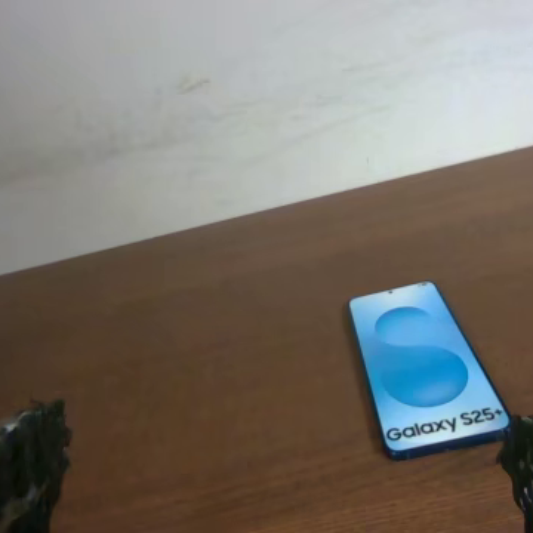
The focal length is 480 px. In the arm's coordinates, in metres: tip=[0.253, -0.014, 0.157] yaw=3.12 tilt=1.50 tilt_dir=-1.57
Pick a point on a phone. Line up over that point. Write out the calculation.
Phone: pixel (437, 401)
Going straight down, the gripper lands: below the picture
Gap right in the picture ≈ 0.053 m
Gap up in the picture ≈ 0.152 m
Picture right, in the arm's axes = (cos(yaw), sin(yaw)) = (cos(3.12), sin(3.12)) = (-1.000, 0.022)
Picture up, in the arm's axes = (-sin(yaw), cos(yaw)) = (-0.022, -1.000)
Move = gap right * picture right + gap up * picture up = 0.053 * (-1.000, 0.022) + 0.152 * (-0.022, -1.000) = (-0.056, -0.151) m
Target = tip + move = (0.253, -0.014) + (-0.056, -0.151) = (0.197, -0.165) m
Distance to move = sqrt((-0.056)^2 + (-0.151)^2) = 0.161 m
Already lined up (within 0.02 m)? 0.161 >= 0.02, so no
